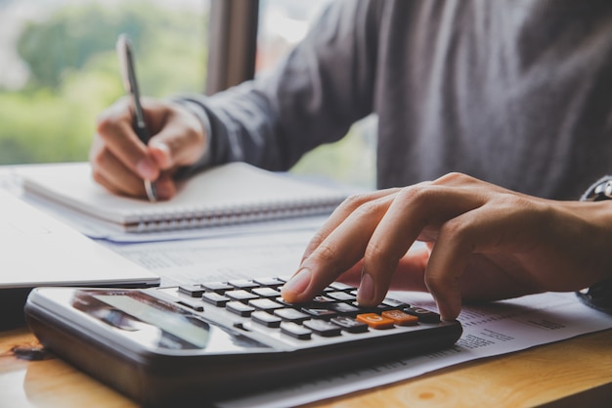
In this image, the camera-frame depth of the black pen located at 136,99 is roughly 31 in.
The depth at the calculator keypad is 19 in.
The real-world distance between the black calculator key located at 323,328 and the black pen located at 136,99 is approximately 14 in.
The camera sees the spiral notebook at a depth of 30 in.
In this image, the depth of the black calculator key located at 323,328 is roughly 19 in.
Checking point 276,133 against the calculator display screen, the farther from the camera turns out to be point 276,133.
